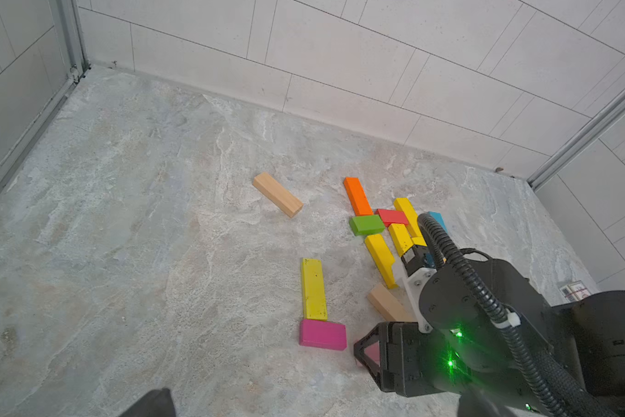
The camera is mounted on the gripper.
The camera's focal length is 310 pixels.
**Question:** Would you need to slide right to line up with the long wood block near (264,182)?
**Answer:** no

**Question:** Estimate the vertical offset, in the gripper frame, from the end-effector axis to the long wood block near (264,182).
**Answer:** down by 8.2 cm

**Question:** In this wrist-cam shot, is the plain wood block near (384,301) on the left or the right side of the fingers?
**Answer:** right

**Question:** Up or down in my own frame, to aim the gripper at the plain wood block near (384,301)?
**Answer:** down

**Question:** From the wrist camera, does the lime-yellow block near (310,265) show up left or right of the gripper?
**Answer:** left

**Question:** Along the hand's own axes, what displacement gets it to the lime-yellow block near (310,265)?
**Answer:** left by 1.1 cm, down by 16.1 cm, forward by 30.6 cm

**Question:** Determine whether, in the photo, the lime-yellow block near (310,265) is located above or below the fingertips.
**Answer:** above

